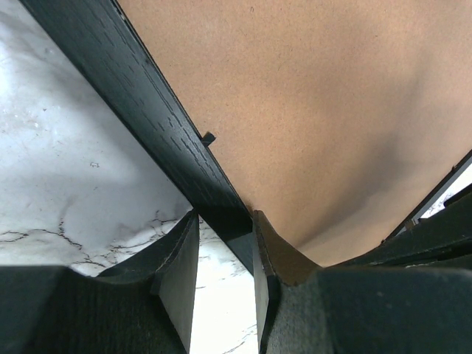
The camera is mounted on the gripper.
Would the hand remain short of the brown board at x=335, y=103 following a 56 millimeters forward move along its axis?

Nope.

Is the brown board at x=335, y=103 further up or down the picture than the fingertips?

Up.

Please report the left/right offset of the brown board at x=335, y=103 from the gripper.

2.2 inches to the right.

